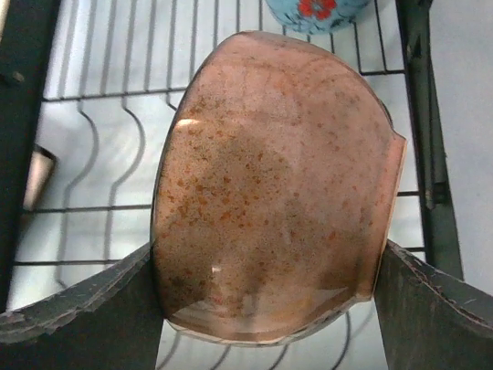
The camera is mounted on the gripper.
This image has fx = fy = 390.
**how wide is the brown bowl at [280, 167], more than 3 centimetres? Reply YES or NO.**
YES

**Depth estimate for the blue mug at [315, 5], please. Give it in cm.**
About 26.4 centimetres.

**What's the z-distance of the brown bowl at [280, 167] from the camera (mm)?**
107 millimetres.

